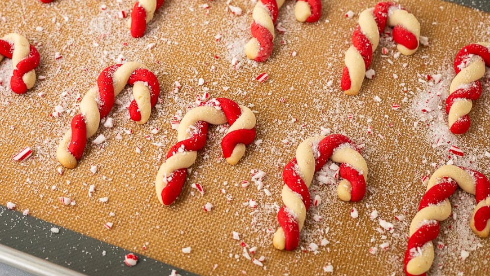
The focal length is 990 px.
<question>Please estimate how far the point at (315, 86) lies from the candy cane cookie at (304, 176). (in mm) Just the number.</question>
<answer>73</answer>
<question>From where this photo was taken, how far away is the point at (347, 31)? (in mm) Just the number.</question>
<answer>690</answer>
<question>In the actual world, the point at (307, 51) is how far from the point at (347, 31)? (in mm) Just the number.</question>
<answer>33</answer>
